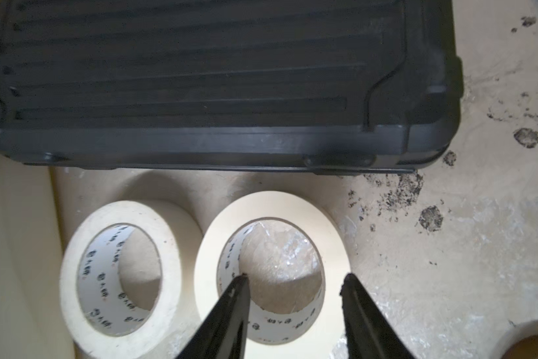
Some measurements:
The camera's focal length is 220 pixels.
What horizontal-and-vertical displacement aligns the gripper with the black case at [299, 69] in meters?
To point right at the black case at [299, 69], I need to shift 0.003 metres to the right and 0.075 metres up.

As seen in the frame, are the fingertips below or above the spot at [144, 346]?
In the frame, the fingertips are above the spot at [144, 346].

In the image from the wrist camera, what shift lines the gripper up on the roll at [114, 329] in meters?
To point right at the roll at [114, 329], I need to shift 0.144 metres to the left and 0.104 metres down.

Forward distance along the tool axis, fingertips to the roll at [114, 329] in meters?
To be level with the roll at [114, 329], the gripper must still advance 0.038 metres.

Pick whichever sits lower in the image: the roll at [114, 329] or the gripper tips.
In the image, the roll at [114, 329] appears lower than the gripper tips.

